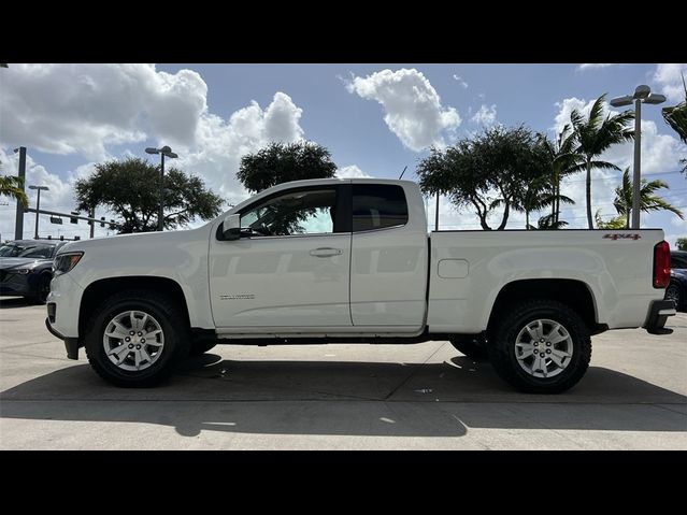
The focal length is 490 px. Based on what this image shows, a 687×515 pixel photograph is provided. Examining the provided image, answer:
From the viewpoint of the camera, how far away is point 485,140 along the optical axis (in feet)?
85.9

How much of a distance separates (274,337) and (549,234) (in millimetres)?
2927

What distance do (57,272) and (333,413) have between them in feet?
10.5

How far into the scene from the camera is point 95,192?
37607mm

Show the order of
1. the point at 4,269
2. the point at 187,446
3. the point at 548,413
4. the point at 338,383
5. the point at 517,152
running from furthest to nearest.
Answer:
the point at 517,152 > the point at 4,269 > the point at 338,383 > the point at 548,413 > the point at 187,446

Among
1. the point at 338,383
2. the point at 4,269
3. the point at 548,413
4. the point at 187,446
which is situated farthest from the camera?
the point at 4,269

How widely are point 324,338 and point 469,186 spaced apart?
22.8m

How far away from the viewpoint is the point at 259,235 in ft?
16.4

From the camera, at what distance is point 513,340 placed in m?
4.78

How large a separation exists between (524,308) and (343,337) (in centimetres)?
181

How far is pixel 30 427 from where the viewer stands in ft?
12.5

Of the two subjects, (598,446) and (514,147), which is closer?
(598,446)

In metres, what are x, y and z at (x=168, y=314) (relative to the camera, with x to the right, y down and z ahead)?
(-1.73, 0.56, 4.84)

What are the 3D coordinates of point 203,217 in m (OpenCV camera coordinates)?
(-11.72, -3.34, 41.20)

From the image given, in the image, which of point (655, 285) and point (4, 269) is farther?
point (4, 269)

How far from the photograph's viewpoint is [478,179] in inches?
1018

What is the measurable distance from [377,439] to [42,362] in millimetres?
4725

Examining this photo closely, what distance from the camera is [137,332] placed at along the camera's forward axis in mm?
4921

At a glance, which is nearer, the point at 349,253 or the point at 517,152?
the point at 349,253

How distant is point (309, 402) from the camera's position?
4576 mm

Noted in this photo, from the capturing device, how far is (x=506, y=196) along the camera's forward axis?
2639 centimetres

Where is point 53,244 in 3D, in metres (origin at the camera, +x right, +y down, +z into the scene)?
(-8.23, -0.37, 13.94)

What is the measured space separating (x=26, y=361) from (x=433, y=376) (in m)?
5.05
